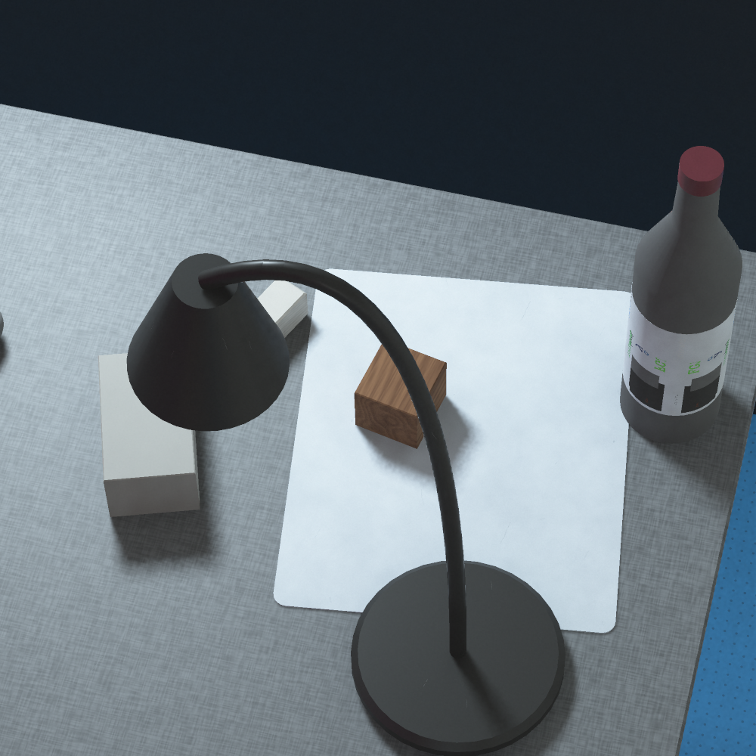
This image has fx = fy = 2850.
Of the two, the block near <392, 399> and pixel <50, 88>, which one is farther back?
pixel <50, 88>

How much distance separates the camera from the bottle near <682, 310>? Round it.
200 cm

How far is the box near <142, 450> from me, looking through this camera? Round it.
209 cm

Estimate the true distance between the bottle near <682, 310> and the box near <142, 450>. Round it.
41 cm

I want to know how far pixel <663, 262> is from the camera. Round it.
199 cm

